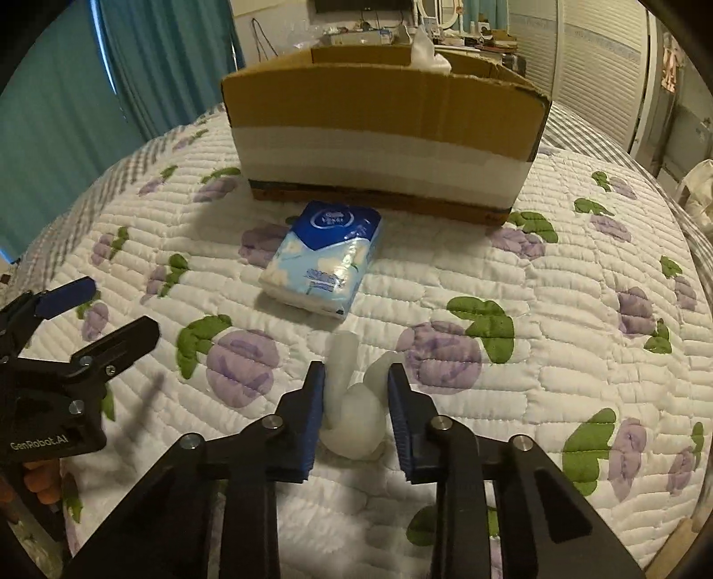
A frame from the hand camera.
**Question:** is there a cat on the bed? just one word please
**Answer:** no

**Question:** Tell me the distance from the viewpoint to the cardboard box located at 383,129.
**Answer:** 14.1 cm

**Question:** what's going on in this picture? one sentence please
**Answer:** black gripper jaws are around a soft white item on a quilted bed cover with purple and green patches, with a blue and white packet and a cardboard box just beyond.

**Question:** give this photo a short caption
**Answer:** robot gripper working over a floral quilt

